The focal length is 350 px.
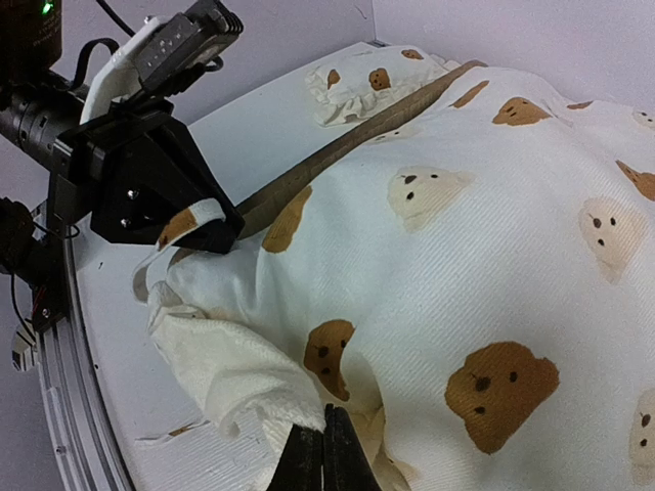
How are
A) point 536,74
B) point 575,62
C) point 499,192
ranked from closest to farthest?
point 499,192 → point 575,62 → point 536,74

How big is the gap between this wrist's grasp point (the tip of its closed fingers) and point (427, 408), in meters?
0.037

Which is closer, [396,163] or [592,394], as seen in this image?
[592,394]

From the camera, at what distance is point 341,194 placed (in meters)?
0.166

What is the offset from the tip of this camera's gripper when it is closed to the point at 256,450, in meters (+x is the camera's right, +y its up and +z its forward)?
(-0.059, -0.135, 0.187)

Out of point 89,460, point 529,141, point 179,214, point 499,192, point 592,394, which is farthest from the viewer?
point 89,460

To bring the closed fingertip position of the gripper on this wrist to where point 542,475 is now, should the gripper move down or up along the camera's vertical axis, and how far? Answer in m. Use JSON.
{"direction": "down", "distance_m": 0.025}

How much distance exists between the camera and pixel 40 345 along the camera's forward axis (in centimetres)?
37.1

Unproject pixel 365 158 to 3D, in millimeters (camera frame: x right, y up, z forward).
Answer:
(23, 45, 173)

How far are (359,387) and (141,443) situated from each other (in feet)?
0.995

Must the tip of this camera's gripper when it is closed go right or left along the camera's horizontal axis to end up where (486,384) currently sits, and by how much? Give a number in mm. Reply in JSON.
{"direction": "right", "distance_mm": 52}

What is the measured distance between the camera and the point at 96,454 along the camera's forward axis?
0.283 meters

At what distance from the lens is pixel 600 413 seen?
0.083 metres

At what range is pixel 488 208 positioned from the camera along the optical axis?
12.0cm

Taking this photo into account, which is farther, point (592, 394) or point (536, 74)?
point (536, 74)

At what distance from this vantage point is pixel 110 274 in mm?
433

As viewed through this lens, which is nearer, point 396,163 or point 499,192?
point 499,192

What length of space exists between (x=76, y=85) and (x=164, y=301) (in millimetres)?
156

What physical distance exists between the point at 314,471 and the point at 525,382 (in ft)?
0.241

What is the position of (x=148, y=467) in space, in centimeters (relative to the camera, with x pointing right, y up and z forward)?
(-17.5, -22.5, 28.0)

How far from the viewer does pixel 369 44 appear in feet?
2.356

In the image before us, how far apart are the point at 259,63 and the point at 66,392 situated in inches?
25.44

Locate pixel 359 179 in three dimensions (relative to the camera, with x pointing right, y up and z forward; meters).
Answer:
(0.018, 0.032, 0.163)

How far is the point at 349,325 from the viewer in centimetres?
14.1

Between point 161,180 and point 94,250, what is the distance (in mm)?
403

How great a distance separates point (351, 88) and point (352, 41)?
0.306m

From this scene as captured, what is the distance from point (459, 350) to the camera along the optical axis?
10.5cm
